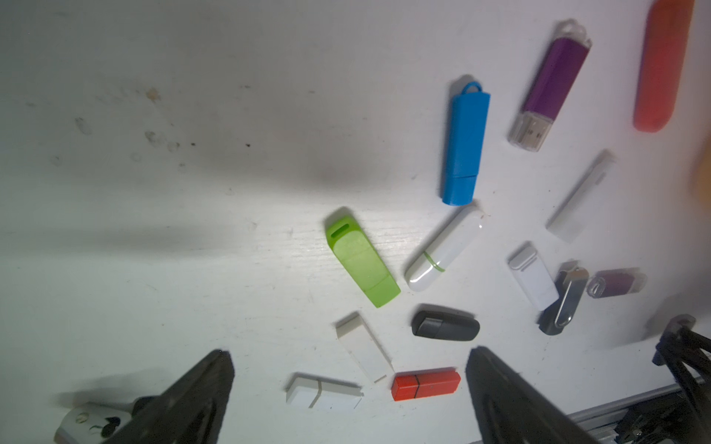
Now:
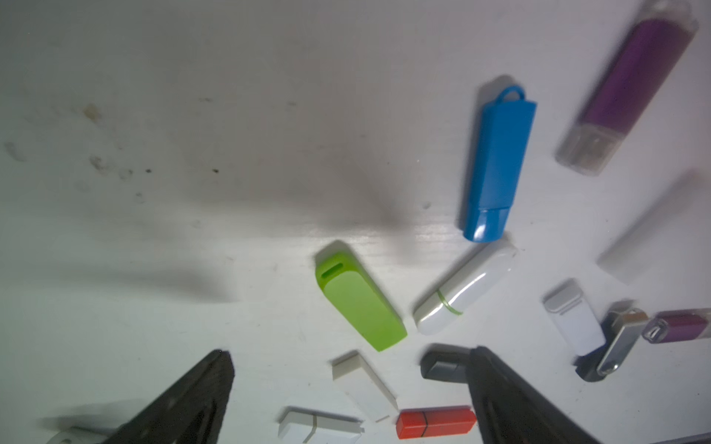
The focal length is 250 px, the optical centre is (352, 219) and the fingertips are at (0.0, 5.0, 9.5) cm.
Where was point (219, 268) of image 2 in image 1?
[243, 233]
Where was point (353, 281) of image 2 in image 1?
[357, 241]
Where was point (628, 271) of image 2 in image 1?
[569, 231]
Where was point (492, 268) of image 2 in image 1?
[466, 229]
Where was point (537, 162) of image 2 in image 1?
[494, 142]
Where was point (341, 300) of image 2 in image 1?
[347, 260]
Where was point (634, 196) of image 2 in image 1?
[567, 171]
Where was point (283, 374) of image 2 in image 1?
[292, 337]
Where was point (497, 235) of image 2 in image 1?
[468, 199]
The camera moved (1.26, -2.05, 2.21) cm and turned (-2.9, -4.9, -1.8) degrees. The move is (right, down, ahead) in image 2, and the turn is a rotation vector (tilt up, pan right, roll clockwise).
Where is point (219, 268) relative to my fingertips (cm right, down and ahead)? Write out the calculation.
Match in image 1: (243, 233)
Lens distortion: small
With the camera's turn undone = (243, 233) rotated by (2.9, 4.9, 1.8) degrees = (268, 217)
Disparity in y = 217 - 268 = -51 px
Pixels from centre = 217 - 219 = -2 px
Depth = (focal length · move down - pixels from centre · move ahead) / disparity = (250 · (-2.05) - (-2) · 2.21) / (-51) = (-512.5 - (-4.42)) / (-51) = -508.08 / (-51) = 10.0 cm
Right of the camera ≈ -5.3 cm
Down from the camera ≈ 1.8 cm
From the fingertips = (right, down, depth) - fingertips = (-5.3, 1.8, 10.0) - (0.0, 5.0, 9.5) = (-5.3, -3.2, 0.5) cm
Between the fingers? no
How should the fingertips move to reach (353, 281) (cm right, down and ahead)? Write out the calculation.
Match in image 1: (357, 241)
Lens distortion: small
With the camera's turn undone = (357, 241) rotated by (2.9, 4.9, 1.8) degrees = (378, 229)
Disparity in y = 229 - 281 = -52 px
Pixels from centre = 229 - 219 = 10 px
Depth = (focal length · move down - pixels from centre · move ahead) / disparity = (250 · (-2.05) - 10 · 2.21) / (-52) = (-512.5 - 22.1) / (-52) = -534.6 / (-52) = 10.3 cm
Right of the camera ≈ 0.0 cm
Down from the camera ≈ 2.4 cm
From the fingertips = (right, down, depth) - fingertips = (0.0, 2.4, 10.3) - (0.0, 5.0, 9.5) = (0.0, -2.6, 0.8) cm
Between the fingers? no
